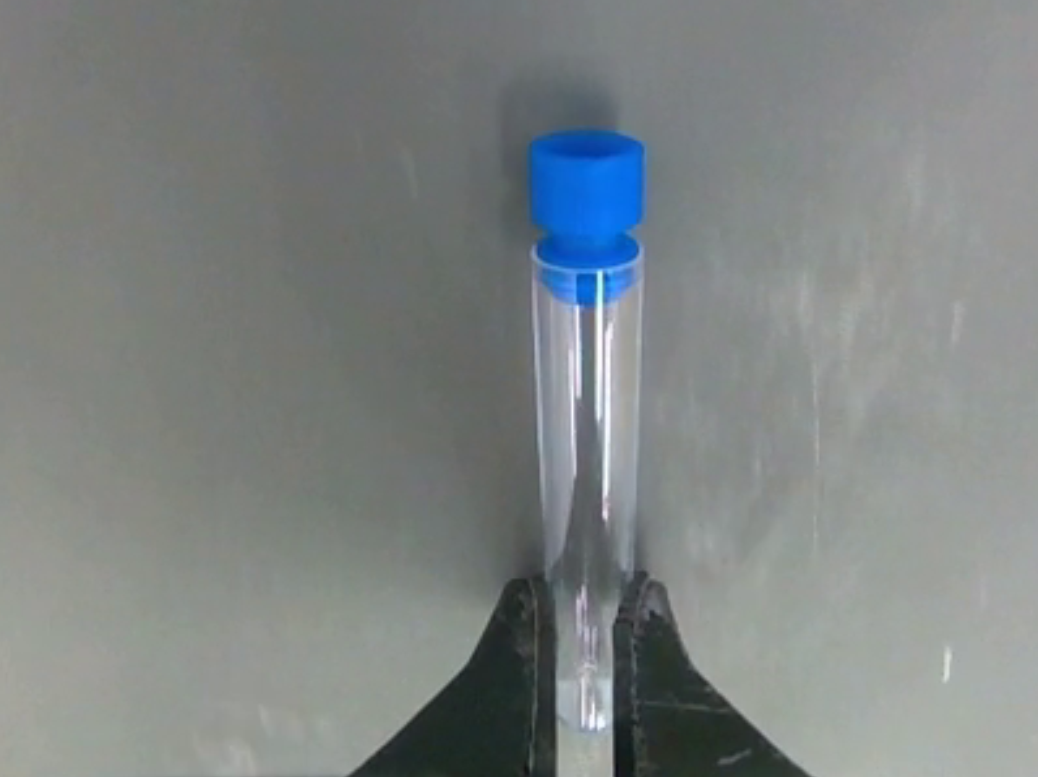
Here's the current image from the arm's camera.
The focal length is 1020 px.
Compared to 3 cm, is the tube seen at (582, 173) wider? no
